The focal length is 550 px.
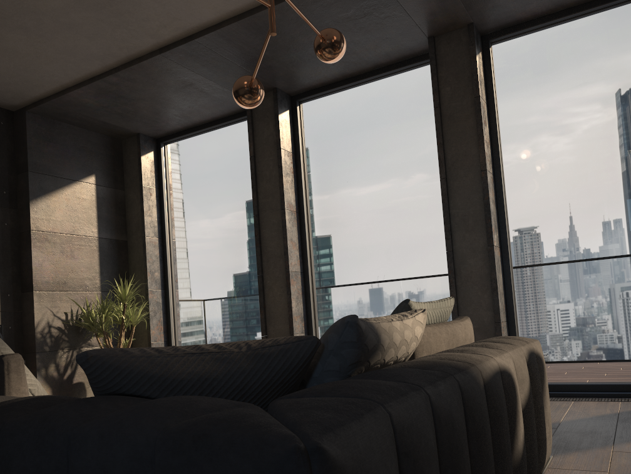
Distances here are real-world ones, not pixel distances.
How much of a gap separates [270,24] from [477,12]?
2450 millimetres

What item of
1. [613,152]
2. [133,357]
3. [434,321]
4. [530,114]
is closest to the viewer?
[133,357]

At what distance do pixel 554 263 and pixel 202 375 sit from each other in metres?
3.87

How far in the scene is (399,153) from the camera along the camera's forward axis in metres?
5.15

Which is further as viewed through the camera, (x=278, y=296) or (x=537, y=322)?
(x=278, y=296)

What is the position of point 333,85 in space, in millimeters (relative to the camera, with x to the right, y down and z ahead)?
(179, -1459, 5523)

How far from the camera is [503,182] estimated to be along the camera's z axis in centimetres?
465

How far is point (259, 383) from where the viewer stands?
3.96 ft

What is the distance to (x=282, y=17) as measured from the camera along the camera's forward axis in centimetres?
434

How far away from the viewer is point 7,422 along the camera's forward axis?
102 cm

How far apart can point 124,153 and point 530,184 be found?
4.55 metres

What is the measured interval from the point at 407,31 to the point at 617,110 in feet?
5.68

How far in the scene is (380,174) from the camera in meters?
5.22

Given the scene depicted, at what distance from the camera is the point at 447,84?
4.70 metres

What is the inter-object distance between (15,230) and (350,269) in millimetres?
3362

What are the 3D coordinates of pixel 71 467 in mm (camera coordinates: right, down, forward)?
(-408, 384, 893)

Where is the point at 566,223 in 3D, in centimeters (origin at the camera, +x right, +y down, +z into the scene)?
(197, -10, 437)

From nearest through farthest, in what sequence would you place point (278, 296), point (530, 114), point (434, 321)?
1. point (434, 321)
2. point (530, 114)
3. point (278, 296)

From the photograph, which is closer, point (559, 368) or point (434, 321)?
point (434, 321)

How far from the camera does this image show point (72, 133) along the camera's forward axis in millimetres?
6094

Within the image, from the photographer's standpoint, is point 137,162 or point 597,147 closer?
point 597,147

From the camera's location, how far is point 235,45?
4688 mm

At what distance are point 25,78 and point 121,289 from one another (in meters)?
2.08
